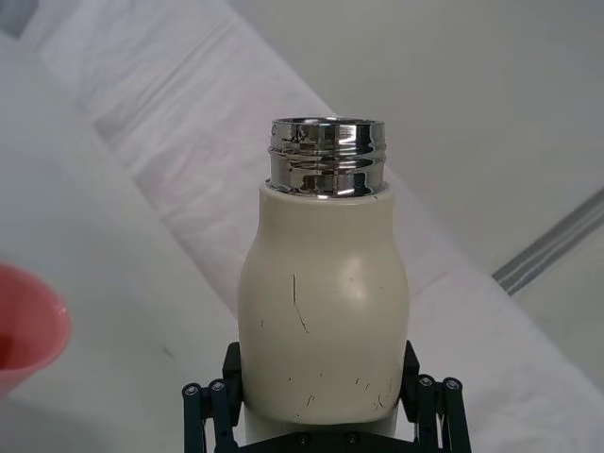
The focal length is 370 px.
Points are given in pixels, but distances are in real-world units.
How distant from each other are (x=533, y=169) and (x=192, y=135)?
0.64 m

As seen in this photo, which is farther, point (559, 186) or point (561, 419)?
point (559, 186)

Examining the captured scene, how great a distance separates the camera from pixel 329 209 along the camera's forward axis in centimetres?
12.0

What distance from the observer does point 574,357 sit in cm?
68.5

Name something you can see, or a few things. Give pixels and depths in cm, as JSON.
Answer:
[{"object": "cup lid", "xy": [24, 334], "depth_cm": 20.6}, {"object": "thermos", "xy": [321, 322], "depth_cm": 12.6}]

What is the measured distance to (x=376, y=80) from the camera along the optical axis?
79.9 centimetres

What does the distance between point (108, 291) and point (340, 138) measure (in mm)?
342

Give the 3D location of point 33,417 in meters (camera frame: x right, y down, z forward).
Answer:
(-0.175, 0.119, 0.237)

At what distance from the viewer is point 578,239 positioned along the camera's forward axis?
0.69 meters

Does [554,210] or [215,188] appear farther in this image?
[554,210]

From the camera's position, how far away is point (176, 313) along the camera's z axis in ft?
1.42

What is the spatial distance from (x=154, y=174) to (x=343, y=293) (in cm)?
60.8

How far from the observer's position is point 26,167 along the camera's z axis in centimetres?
41.0

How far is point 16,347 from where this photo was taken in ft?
0.69

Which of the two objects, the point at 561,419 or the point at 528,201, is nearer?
the point at 561,419

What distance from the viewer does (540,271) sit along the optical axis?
70.0 cm

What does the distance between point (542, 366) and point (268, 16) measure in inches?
35.05

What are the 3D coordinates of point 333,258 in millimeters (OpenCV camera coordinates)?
(9, 9, 125)
